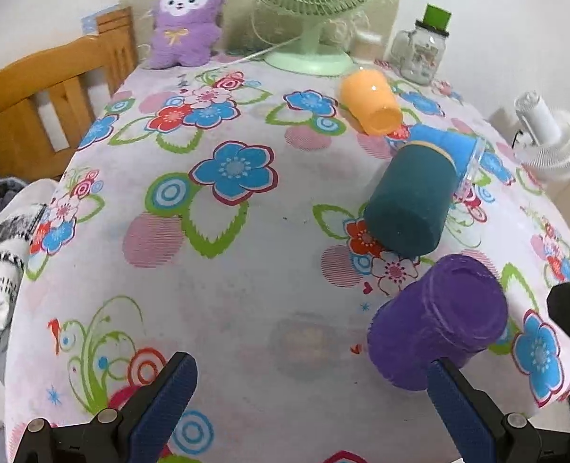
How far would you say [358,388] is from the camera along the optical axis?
6.39 inches

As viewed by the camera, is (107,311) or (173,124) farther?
(173,124)

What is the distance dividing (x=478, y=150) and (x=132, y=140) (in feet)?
1.284

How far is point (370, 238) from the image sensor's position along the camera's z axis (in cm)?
24.0

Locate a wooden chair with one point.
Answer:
(14, 126)

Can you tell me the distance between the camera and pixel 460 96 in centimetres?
52.9

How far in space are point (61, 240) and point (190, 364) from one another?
0.218 metres

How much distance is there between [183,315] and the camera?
0.612 feet

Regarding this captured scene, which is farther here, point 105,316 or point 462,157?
point 462,157

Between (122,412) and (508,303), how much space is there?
298 mm

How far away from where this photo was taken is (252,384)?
16.1cm

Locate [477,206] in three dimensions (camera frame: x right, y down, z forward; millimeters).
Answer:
(222, -37, 286)

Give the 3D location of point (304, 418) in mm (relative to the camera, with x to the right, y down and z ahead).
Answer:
(10, 113, 149)

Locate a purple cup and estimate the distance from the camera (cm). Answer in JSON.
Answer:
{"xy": [437, 322], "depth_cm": 11.5}

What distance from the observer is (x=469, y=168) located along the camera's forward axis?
0.244 m

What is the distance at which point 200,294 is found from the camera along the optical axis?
19.8 centimetres

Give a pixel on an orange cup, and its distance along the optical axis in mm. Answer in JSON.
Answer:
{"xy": [371, 102], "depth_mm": 312}

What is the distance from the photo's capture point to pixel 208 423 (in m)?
0.143

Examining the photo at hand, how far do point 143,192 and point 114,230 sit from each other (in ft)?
0.158

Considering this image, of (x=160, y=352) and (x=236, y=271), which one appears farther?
(x=236, y=271)
